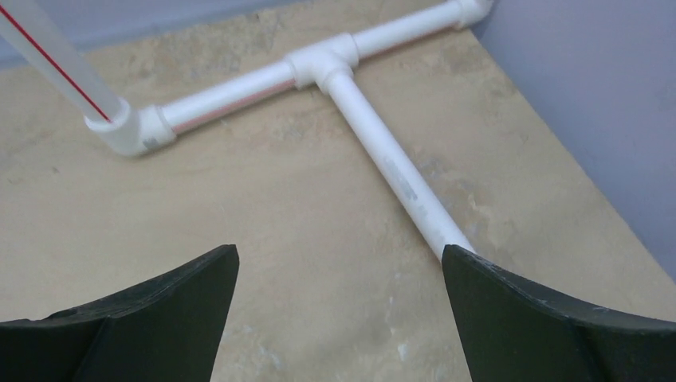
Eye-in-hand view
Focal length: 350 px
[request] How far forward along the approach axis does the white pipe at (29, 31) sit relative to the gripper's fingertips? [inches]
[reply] 4.4 in along the approach axis.
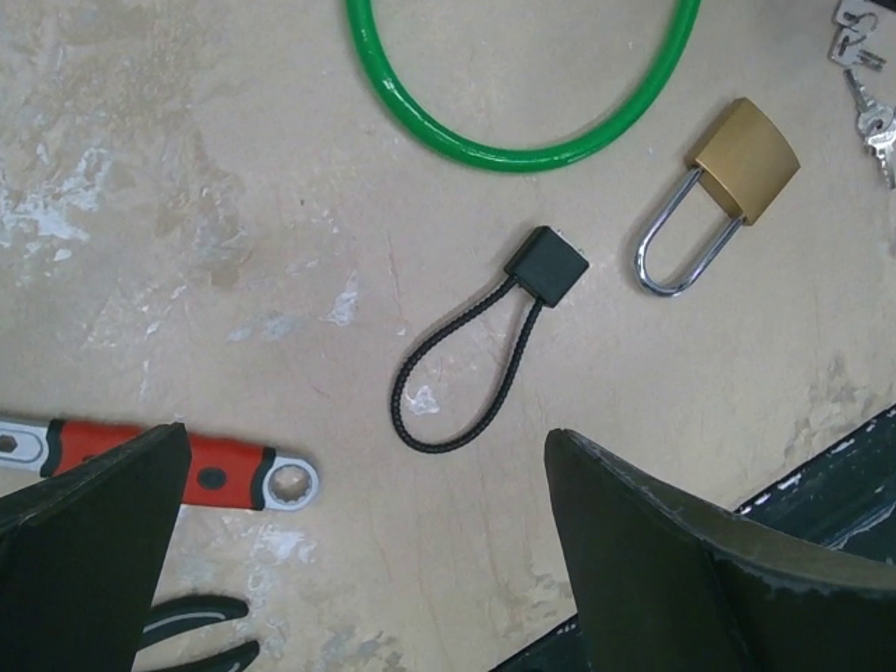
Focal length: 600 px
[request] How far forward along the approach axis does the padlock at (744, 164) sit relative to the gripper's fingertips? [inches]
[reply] 8.4 in along the approach axis.
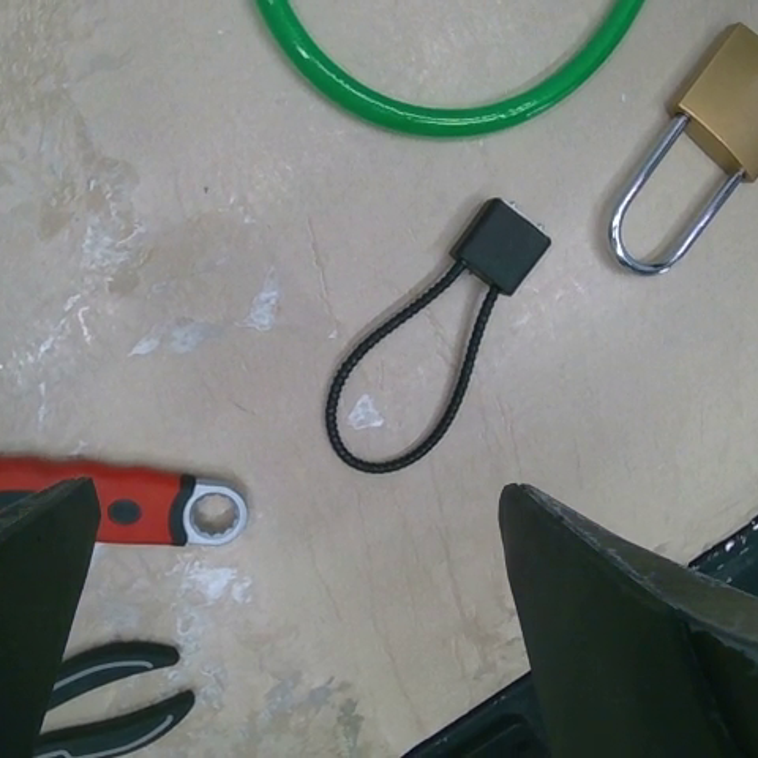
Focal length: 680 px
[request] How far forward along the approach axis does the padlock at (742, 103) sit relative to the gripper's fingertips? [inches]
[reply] 8.6 in along the approach axis.
